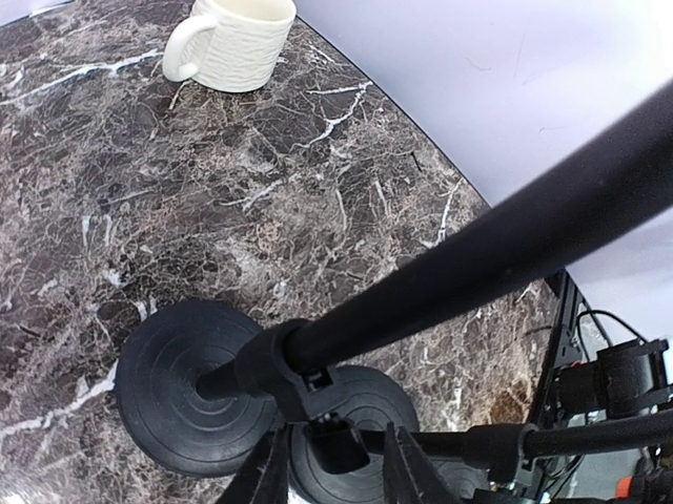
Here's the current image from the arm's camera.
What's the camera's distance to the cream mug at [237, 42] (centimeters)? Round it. 26
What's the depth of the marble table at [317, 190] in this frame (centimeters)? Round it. 32
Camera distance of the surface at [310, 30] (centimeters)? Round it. 43
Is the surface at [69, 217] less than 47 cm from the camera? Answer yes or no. Yes
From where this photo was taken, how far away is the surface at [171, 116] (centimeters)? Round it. 28
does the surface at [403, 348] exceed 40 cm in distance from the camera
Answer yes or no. No
